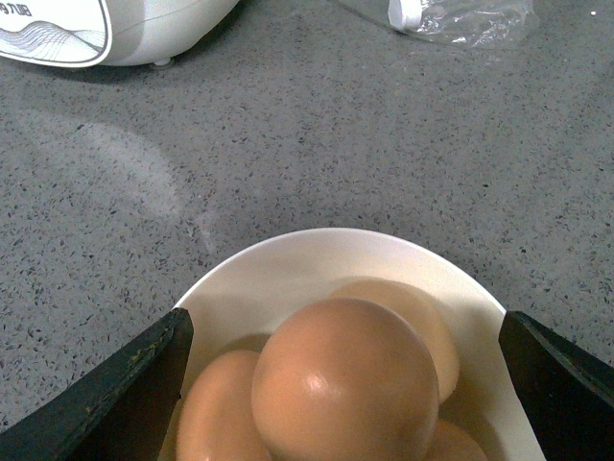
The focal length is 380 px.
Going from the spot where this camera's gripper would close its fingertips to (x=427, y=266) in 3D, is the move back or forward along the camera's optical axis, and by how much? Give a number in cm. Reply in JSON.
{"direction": "forward", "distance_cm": 2.5}

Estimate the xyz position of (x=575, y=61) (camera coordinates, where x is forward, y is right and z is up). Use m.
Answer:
(0.282, 0.200, 0.129)

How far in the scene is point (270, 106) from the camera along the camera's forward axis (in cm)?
25.8

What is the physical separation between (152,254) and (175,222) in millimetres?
22

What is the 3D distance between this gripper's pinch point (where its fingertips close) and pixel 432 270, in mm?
42

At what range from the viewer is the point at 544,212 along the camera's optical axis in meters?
0.198

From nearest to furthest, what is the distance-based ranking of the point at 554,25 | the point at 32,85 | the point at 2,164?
1. the point at 2,164
2. the point at 32,85
3. the point at 554,25

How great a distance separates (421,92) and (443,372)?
0.207m

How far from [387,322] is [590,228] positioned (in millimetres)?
163

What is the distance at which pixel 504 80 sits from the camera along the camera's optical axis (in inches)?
10.64

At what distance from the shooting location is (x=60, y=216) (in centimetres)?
20.5

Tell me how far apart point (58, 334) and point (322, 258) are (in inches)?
4.84

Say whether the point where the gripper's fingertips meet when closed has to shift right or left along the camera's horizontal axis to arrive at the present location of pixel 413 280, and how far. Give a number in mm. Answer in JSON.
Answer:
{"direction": "right", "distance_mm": 28}

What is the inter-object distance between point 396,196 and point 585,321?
102 millimetres

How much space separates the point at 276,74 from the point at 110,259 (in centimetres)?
17.7

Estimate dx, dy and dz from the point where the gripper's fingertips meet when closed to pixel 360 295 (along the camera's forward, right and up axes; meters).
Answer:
(0.024, 0.009, 0.003)

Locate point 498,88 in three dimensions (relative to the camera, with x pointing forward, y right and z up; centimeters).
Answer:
(26.4, 13.3, 10.2)

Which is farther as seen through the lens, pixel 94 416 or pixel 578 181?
pixel 578 181

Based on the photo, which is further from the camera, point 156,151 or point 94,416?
point 156,151

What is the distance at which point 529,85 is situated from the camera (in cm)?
26.6

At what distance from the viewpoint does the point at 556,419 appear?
0.080 metres

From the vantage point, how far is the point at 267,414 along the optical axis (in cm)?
8.4

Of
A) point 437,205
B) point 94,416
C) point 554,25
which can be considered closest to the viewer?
point 94,416

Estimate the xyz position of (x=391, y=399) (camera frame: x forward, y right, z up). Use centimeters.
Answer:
(7.8, 1.7, -3.4)

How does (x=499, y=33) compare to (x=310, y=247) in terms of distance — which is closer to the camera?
(x=310, y=247)

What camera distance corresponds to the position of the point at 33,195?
0.215m

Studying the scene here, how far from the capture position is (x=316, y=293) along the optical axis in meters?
0.141
